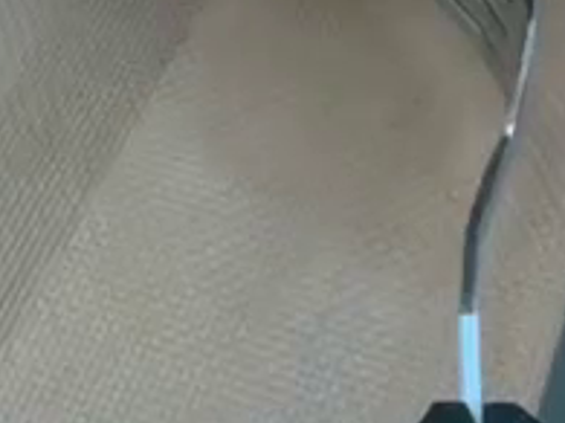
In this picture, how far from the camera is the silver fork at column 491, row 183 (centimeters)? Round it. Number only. 16
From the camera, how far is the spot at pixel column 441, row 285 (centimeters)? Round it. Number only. 15
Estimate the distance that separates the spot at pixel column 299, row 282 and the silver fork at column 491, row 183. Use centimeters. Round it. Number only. 4
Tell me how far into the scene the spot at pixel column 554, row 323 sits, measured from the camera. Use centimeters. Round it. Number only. 15
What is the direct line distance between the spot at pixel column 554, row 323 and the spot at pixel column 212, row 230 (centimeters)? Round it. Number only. 6
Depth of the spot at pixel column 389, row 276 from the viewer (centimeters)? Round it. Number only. 15
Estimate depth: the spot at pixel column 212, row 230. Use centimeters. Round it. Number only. 16
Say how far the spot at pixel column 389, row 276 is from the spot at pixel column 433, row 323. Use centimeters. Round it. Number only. 1
